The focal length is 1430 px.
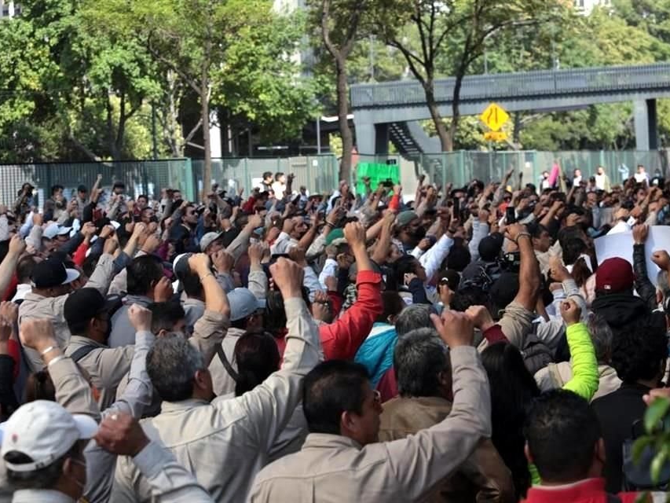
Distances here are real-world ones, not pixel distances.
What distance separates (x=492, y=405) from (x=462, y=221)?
11660mm

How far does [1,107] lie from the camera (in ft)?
177

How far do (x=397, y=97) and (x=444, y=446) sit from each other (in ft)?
169

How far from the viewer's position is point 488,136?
37.7 metres

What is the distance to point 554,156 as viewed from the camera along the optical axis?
50.9m

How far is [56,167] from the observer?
3441 cm

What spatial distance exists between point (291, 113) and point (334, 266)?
49.9m

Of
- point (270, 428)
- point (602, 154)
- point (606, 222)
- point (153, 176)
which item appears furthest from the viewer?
point (602, 154)

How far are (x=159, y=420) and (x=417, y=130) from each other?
2180 inches

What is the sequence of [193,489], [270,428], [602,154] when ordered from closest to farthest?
[193,489], [270,428], [602,154]

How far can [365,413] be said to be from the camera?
4930 mm

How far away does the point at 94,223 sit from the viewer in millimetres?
15391

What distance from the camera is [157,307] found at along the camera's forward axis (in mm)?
7489

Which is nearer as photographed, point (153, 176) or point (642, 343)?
point (642, 343)

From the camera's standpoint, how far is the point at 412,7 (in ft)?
139

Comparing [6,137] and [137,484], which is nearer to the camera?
[137,484]

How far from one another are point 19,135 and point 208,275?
171 ft

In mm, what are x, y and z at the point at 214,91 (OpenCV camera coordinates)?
(-4823, -6415, 57501)

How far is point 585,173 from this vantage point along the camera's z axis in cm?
5303

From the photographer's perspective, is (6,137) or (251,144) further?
(251,144)

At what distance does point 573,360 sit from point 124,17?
36.4 m

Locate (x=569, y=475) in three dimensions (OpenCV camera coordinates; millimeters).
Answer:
(721, 686, 4398)

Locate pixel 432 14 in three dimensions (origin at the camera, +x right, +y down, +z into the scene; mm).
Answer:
(2877, -6994, 42312)
